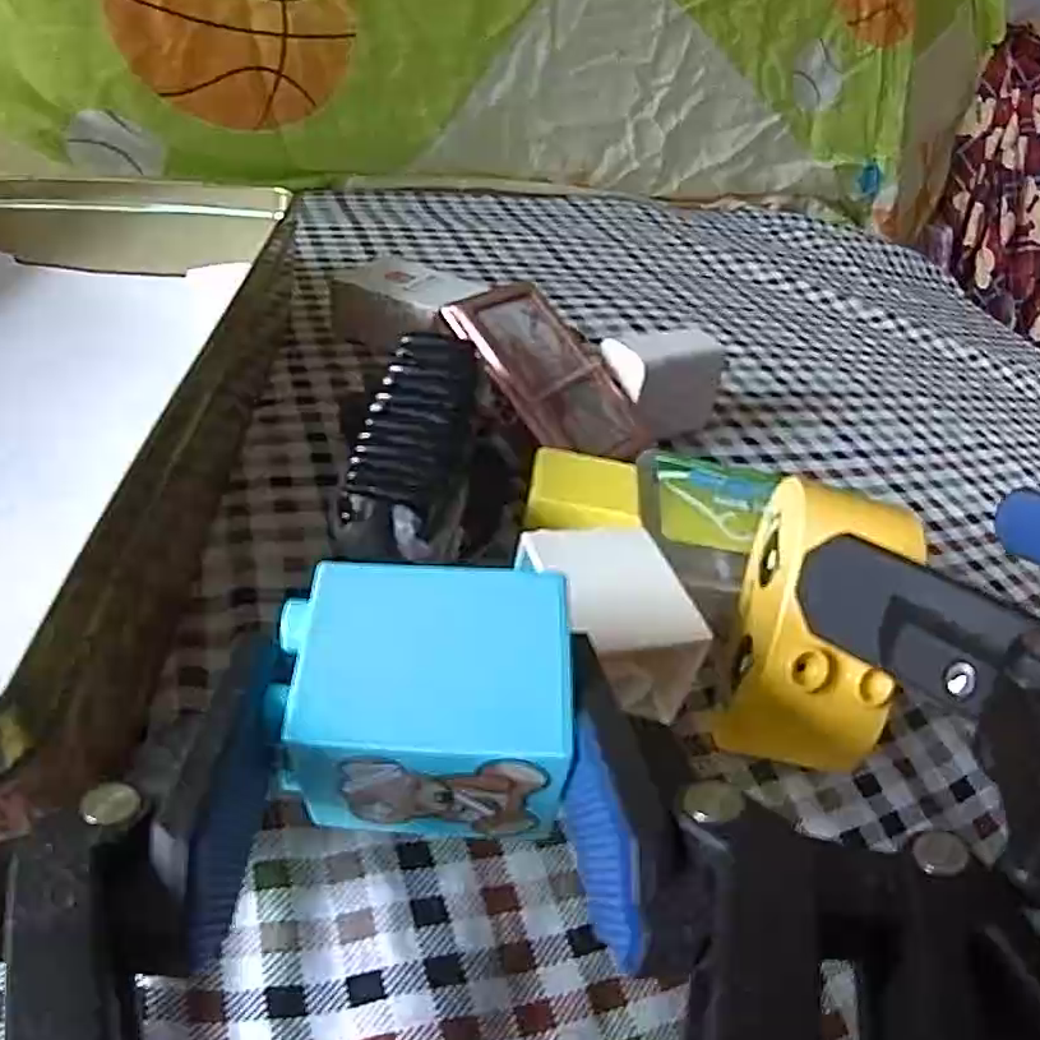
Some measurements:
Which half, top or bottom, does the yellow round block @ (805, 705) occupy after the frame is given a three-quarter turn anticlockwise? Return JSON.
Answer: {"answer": "bottom"}
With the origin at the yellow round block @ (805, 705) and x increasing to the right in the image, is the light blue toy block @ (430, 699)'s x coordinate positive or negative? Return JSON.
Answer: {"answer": "negative"}
